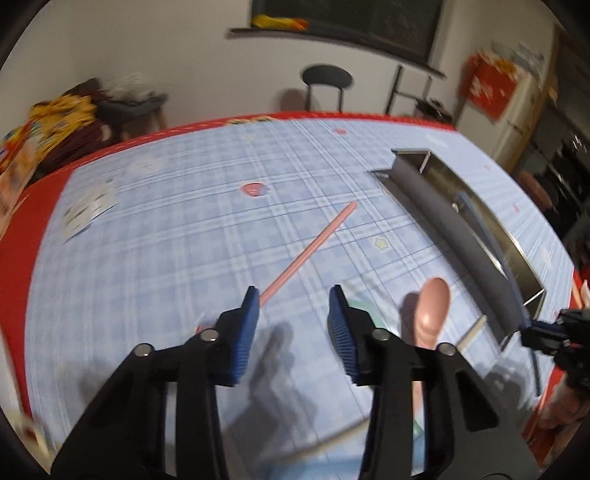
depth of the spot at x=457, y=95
134.2 centimetres
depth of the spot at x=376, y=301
17.5 centimetres
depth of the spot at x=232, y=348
7.1 centimetres
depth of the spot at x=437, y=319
15.4 centimetres
